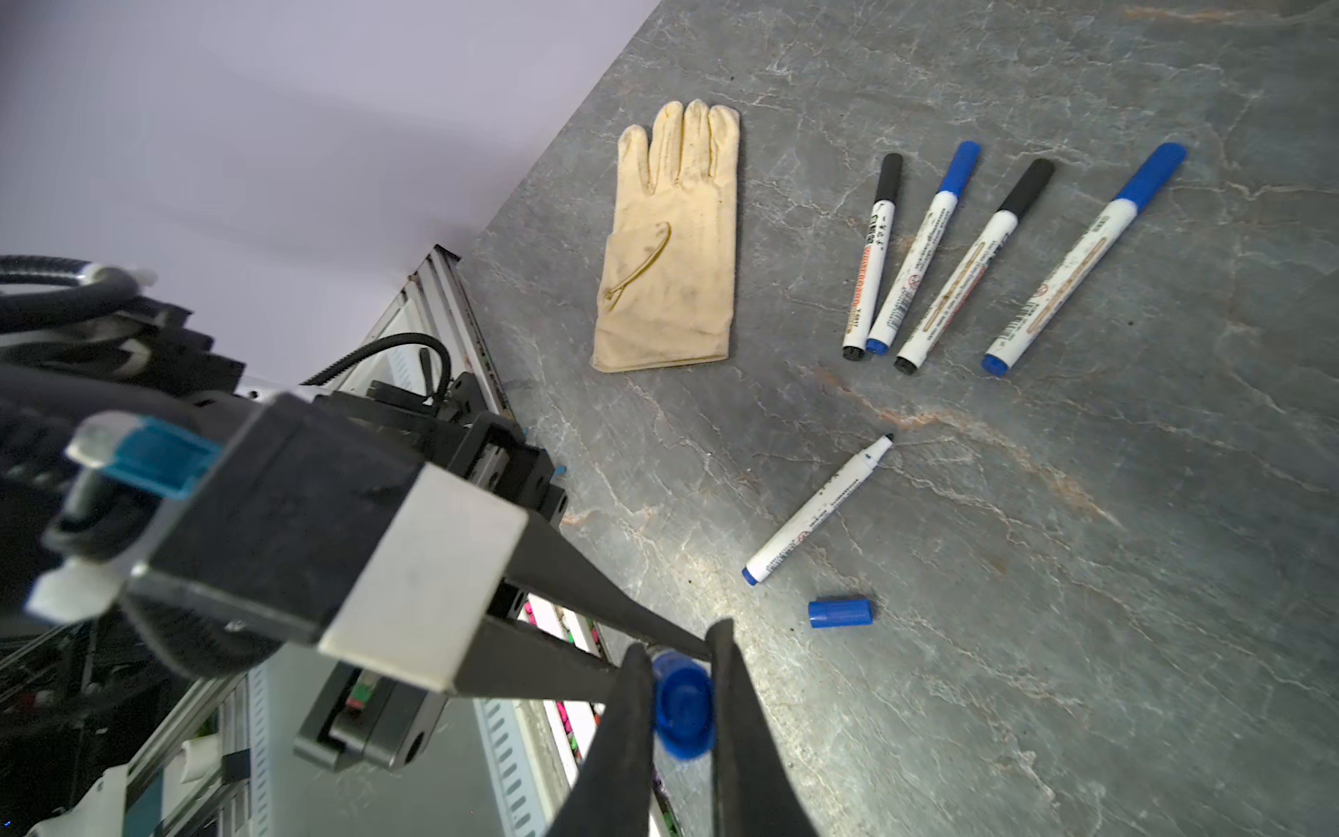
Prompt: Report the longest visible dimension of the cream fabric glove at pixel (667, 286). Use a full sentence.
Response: The estimate for the length of the cream fabric glove at pixel (667, 286) is 24.3 centimetres.

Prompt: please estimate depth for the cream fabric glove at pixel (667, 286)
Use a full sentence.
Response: In this image, the depth of the cream fabric glove at pixel (667, 286) is roughly 40.2 centimetres.

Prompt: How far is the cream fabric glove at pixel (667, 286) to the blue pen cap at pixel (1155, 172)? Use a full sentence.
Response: The direct distance between the cream fabric glove at pixel (667, 286) and the blue pen cap at pixel (1155, 172) works out to 30.3 centimetres.

